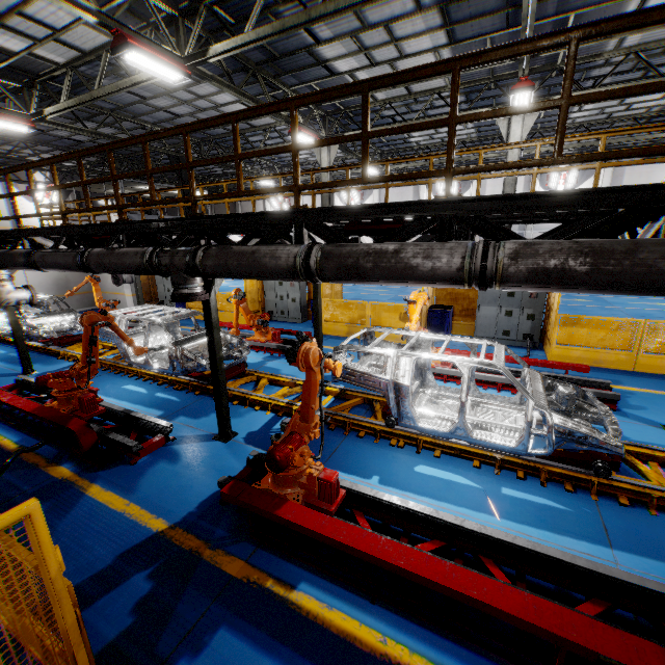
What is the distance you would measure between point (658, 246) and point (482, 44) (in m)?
10.6

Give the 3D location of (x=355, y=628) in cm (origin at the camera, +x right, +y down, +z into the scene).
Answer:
(24, 297, 335)

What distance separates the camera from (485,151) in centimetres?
676

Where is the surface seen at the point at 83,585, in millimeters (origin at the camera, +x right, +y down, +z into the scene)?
(-2862, 2910, 3824)

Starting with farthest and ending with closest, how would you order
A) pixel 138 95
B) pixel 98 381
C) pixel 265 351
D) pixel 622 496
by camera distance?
pixel 138 95, pixel 265 351, pixel 98 381, pixel 622 496

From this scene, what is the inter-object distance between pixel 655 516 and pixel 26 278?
24672 mm

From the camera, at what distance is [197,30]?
7941 mm

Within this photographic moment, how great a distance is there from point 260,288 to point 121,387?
8218mm

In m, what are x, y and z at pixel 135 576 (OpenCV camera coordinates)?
(-2.32, 2.87, 3.92)

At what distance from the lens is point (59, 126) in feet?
40.4

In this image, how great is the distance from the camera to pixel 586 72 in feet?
37.3

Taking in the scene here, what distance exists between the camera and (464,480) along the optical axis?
5.34 metres

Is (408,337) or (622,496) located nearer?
(622,496)

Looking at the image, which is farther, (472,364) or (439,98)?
(439,98)

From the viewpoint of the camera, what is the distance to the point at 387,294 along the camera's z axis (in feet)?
76.5

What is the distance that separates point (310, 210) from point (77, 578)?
17.5 feet

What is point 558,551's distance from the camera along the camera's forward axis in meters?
3.69

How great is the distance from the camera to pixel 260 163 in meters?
22.3

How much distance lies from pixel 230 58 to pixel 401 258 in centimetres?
1076

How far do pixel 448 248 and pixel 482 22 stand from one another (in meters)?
9.40

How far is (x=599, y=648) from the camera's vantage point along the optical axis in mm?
2627

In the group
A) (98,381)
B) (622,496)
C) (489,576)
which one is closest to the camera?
(489,576)

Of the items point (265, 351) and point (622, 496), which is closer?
point (622, 496)
